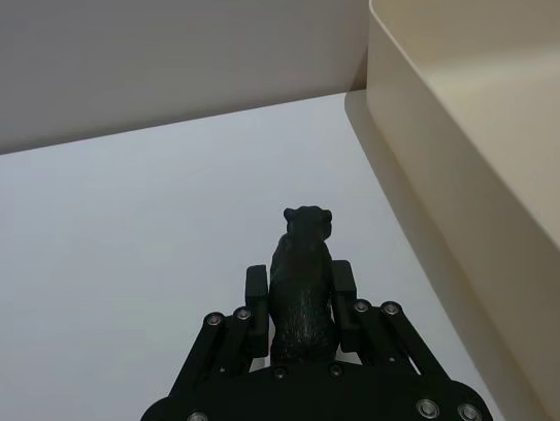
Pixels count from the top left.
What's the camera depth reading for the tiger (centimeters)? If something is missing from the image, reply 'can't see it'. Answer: can't see it
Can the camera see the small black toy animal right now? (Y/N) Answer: Y.
